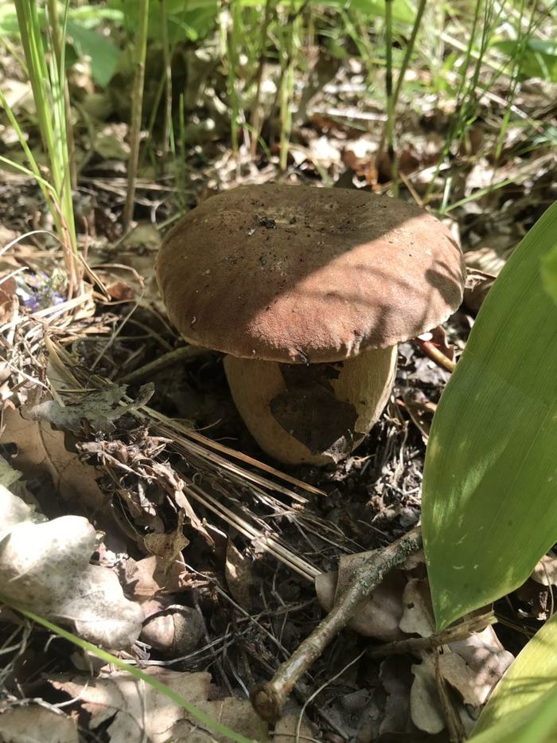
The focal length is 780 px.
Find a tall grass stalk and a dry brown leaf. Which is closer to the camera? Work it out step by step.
Tall grass stalk: pixel (287, 83), depth ≈ 42.1 cm
Dry brown leaf: pixel (475, 665), depth ≈ 23.6 cm
Compare the depths: 23.6 < 42.1
Answer: dry brown leaf
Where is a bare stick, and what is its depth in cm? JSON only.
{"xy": [333, 623], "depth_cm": 23.4}
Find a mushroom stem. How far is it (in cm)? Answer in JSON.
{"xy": [312, 403], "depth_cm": 28.8}
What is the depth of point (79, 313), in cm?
32.2
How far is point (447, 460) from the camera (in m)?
0.231
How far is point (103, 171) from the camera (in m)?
0.427
